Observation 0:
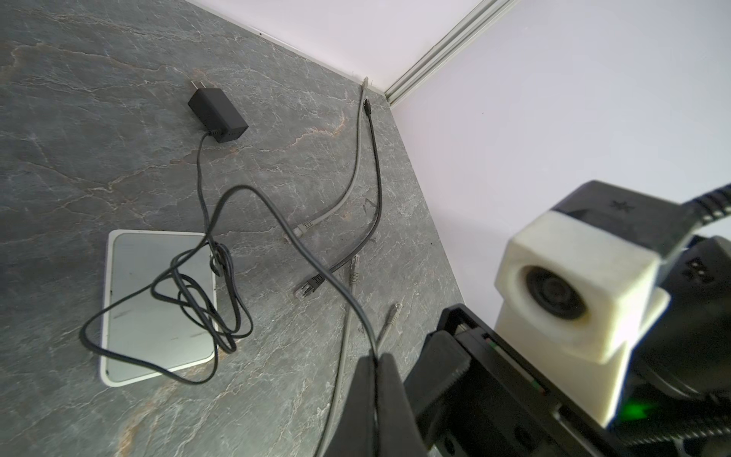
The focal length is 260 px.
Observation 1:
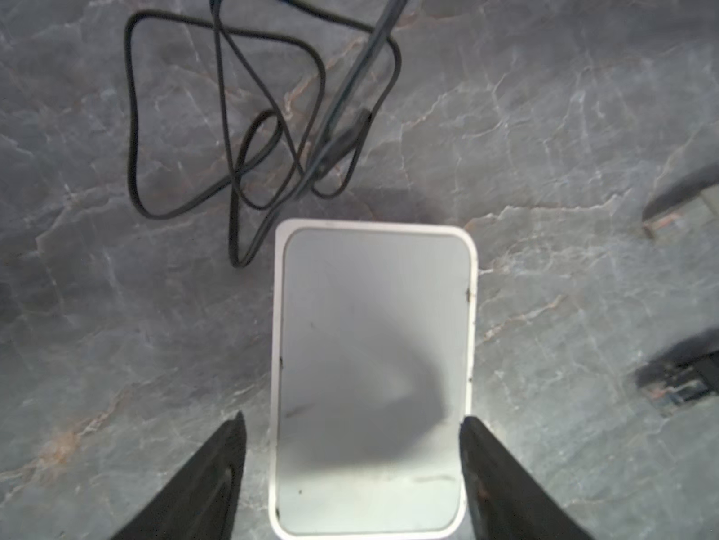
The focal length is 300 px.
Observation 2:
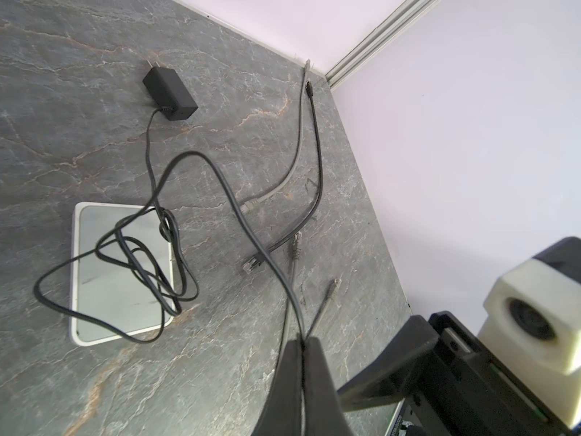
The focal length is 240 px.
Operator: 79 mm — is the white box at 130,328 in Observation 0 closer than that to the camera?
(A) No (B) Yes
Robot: A
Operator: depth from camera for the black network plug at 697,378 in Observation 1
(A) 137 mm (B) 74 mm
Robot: A
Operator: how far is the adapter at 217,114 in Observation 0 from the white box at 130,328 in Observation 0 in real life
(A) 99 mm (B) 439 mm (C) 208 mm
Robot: C
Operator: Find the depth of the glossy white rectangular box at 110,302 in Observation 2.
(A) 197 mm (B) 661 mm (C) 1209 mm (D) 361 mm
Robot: A
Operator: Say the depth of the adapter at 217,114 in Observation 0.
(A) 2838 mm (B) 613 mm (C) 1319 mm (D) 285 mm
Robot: D
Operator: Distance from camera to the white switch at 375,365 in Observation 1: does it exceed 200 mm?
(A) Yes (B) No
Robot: B
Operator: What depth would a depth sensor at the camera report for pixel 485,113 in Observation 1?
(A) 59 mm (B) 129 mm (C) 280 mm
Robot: B
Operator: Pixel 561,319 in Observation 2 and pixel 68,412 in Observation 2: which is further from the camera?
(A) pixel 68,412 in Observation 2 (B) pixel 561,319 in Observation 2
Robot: A
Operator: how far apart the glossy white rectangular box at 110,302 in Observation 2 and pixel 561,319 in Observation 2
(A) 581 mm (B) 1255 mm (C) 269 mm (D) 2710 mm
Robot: C
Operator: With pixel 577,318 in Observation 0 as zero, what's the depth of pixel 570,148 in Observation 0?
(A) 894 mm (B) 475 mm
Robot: B
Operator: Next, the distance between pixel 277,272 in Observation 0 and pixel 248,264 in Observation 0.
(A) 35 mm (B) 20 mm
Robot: A
